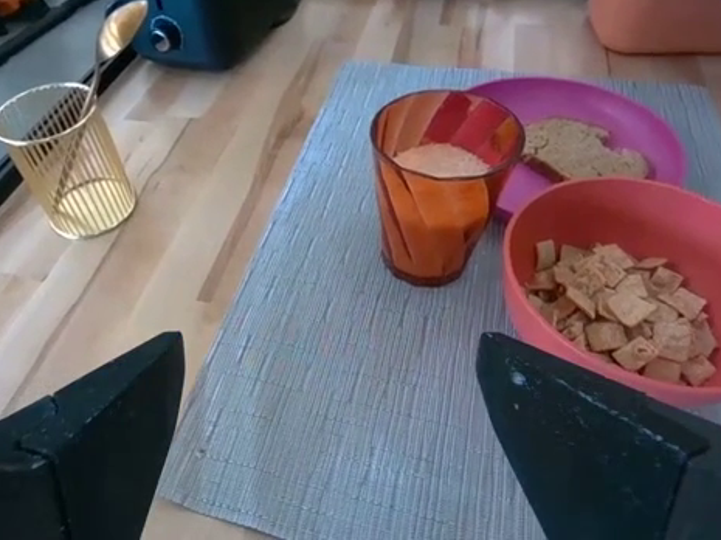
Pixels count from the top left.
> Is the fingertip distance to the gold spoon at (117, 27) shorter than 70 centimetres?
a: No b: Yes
b
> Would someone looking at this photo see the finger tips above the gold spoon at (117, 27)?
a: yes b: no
b
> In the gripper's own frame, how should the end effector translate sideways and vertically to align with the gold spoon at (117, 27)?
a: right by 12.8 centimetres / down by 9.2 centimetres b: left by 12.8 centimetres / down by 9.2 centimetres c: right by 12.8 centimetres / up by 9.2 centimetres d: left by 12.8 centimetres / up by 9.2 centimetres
d
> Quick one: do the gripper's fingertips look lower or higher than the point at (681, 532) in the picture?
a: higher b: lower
a
